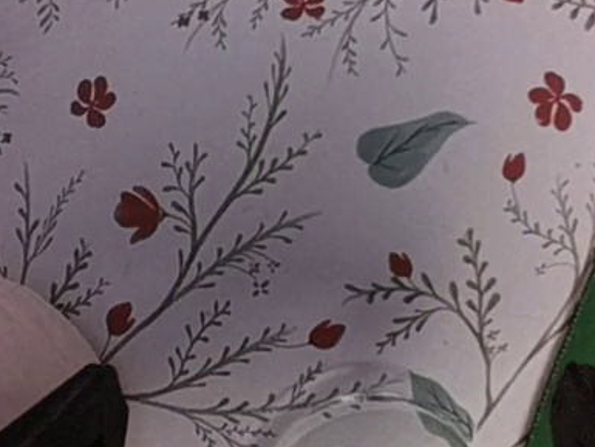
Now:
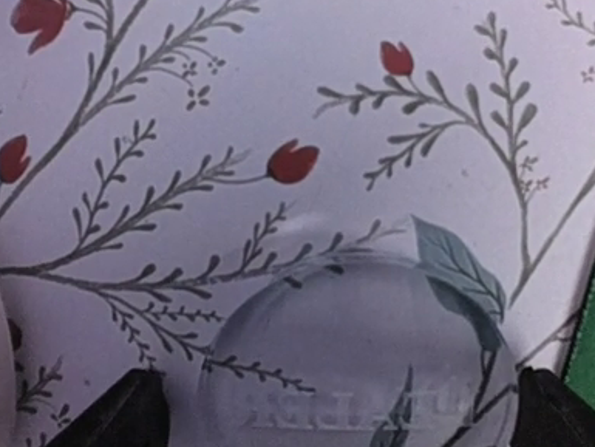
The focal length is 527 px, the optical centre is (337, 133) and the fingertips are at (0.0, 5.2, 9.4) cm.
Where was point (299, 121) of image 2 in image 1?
[331, 307]
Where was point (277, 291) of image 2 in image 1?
[314, 418]
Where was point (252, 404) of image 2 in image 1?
out of view
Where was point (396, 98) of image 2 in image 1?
[399, 292]
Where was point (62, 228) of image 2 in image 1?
[160, 369]
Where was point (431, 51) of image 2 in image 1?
[425, 258]
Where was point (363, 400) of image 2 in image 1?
out of view
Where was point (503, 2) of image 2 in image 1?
[478, 219]
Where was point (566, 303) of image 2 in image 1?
[519, 429]
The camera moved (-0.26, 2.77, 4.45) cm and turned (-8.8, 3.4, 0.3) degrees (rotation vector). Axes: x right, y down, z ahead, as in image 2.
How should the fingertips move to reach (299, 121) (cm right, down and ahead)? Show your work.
Same point in image 1: (331, 307)
Lens distortion: too large to triangulate
Depth ≈ 9.9 cm
Right of the camera = (x − centre x) × depth ÷ focal length = (299 − 337) × 9.9 ÷ 527 = -0.7 cm
Down from the camera = (y − centre y) × depth ÷ focal length = (121 − 133) × 9.9 ÷ 527 = -0.2 cm
Offset = (right, down, depth) − fingertips = (-0.7, -0.2, 9.9) − (0.0, 5.2, 9.4) = (-0.7, -5.4, 0.5) cm
Between the fingers? no
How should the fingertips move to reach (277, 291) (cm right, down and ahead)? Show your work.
Same point in image 1: (314, 418)
Lens distortion: too large to triangulate
Depth ≈ 9.7 cm
Right of the camera = (x − centre x) × depth ÷ focal length = (277 − 337) × 9.7 ÷ 527 = -1.1 cm
Down from the camera = (y − centre y) × depth ÷ focal length = (291 − 133) × 9.7 ÷ 527 = 2.9 cm
Offset = (right, down, depth) − fingertips = (-1.1, 2.9, 9.7) − (0.0, 5.2, 9.4) = (-1.1, -2.3, 0.3) cm
Between the fingers? no
